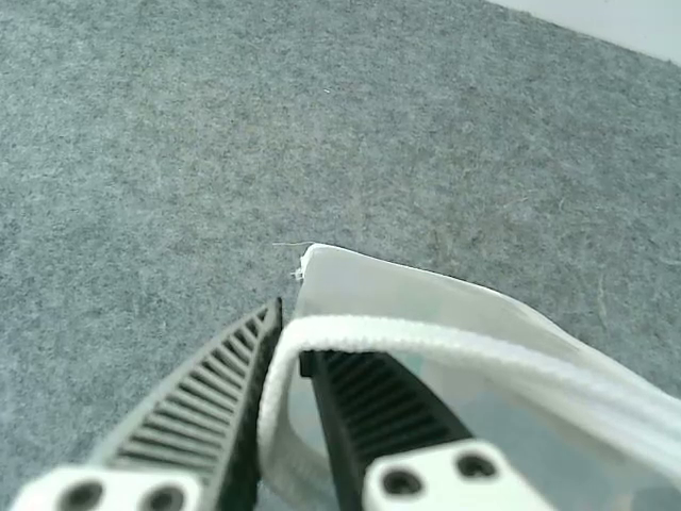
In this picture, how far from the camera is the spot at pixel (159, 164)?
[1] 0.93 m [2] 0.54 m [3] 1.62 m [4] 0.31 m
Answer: 4
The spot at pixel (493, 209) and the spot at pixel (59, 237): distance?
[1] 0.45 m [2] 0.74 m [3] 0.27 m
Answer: 3
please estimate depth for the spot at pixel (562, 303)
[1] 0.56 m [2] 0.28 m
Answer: 2
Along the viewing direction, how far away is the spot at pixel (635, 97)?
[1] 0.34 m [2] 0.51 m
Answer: 1
